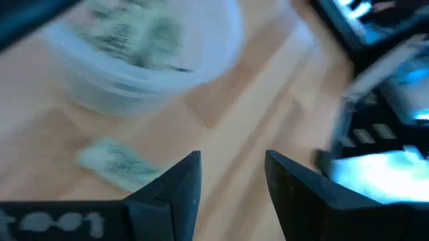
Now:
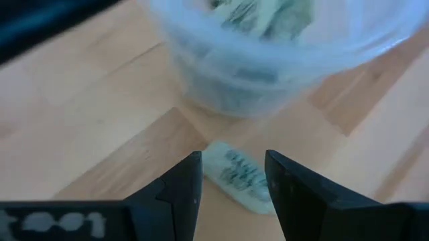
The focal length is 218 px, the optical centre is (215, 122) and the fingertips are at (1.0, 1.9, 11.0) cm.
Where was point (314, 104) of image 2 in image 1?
[187, 104]
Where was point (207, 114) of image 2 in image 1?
[89, 113]
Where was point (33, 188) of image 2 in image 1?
out of view
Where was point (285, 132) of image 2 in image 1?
[161, 128]
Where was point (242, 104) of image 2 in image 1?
[124, 106]
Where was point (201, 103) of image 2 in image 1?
[84, 104]
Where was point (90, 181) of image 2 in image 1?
out of view
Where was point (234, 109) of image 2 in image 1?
[117, 109]
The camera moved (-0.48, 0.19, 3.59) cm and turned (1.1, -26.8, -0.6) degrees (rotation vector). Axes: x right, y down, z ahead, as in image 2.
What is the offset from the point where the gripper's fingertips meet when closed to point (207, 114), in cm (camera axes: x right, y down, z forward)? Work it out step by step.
Same point in image 1: (89, 113)
Lens distortion: small
Without the rotation = (89, 113) rotated by (-1.1, 26.8, 0.6) degrees = (203, 118)
Parallax in x = 203 - 207 = -4 px, too small to triangulate
Depth by eye ≈ 14.0 cm
Right of the camera = (x - centre x) × depth / focal length = (207 - 215) × 14.0 / 218 = -0.5 cm
Down from the camera = (y - centre y) × depth / focal length = (114 - 122) × 14.0 / 218 = -0.5 cm
Offset = (right, down, depth) - fingertips = (-0.5, -0.5, 14.0) - (1.0, 1.9, 11.0) = (-1.5, -2.4, 3.0) cm
Between the fingers? no
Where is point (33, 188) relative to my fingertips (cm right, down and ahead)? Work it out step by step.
Same point in image 1: out of view, so can't triangulate
Depth by eye ≈ 11.4 cm
Right of the camera ≈ -9.7 cm
Down from the camera ≈ 3.5 cm
Offset = (right, down, depth) - fingertips = (-9.7, 3.5, 11.4) - (1.0, 1.9, 11.0) = (-10.7, 1.6, 0.4) cm
Between the fingers? no
